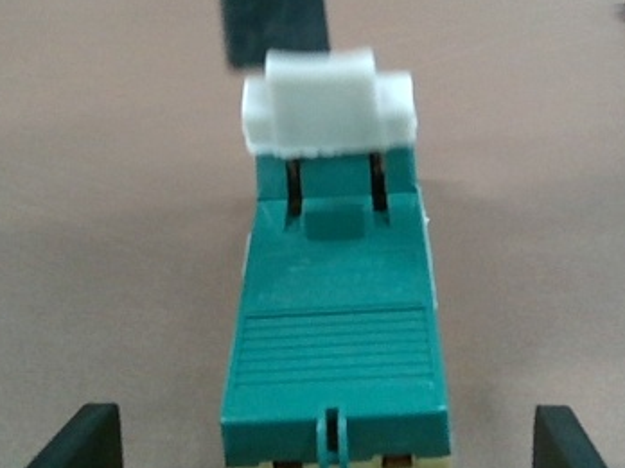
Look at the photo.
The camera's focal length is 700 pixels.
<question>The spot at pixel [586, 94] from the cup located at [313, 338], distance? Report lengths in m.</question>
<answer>No cup in view.</answer>
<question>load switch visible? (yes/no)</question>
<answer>Yes.</answer>
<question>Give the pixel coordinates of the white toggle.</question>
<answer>[327, 106]</answer>
